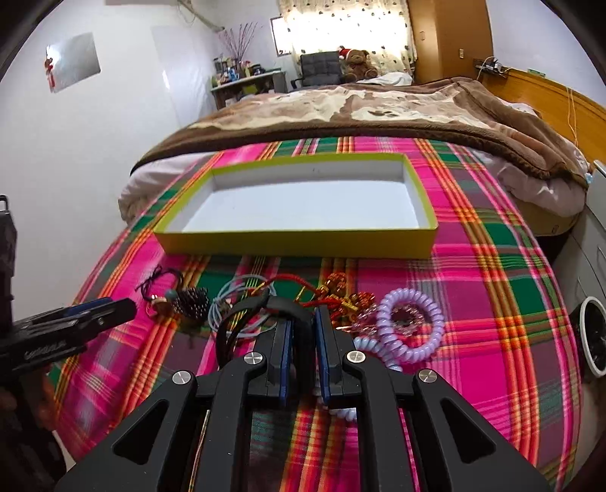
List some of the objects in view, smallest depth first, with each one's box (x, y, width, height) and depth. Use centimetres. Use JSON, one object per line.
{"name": "purple coil hair tie", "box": [377, 288, 67, 78], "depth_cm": 12.1}
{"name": "yellow-green box", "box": [154, 153, 284, 105], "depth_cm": 24.3}
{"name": "brown blanket", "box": [133, 77, 454, 112], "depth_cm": 82.9}
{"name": "teddy bear", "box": [339, 46, 39, 37], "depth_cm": 177.8}
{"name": "black office chair", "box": [291, 51, 54, 39], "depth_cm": 187.0}

